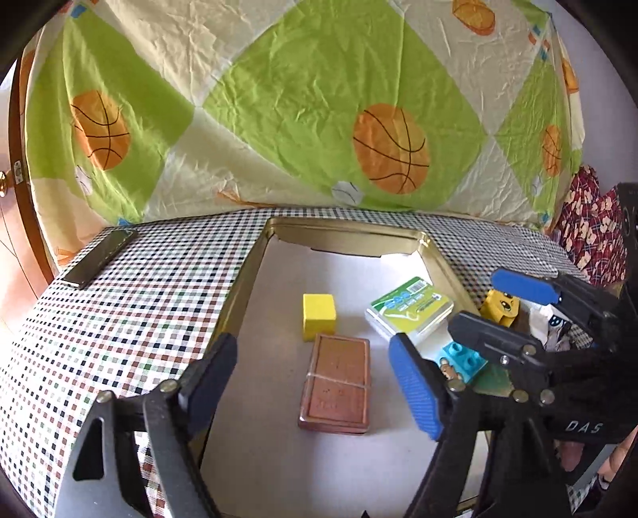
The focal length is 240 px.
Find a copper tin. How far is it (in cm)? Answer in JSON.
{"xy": [337, 384], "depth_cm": 14.3}
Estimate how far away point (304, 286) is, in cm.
24.7
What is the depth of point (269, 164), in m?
0.364
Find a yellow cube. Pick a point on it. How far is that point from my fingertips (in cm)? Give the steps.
Where the fingertips would meet: at (311, 335), depth ≈ 13.1 cm
Yellow cube: at (318, 314), depth ≈ 18.1 cm
Ahead = object depth - fingertip depth = 18.1 - 13.1 = 5.0 cm
Right of the fingertips ≈ 0.5 cm
Down from the fingertips ≈ -0.3 cm
Total distance = √(ahead² + right² + down²) = √(5.0² + 0.5² + (-0.3)²) = 5.0 cm
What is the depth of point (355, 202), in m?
0.431
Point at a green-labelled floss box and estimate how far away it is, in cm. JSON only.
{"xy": [410, 309], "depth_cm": 19.2}
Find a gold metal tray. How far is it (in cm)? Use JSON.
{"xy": [347, 238], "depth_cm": 29.3}
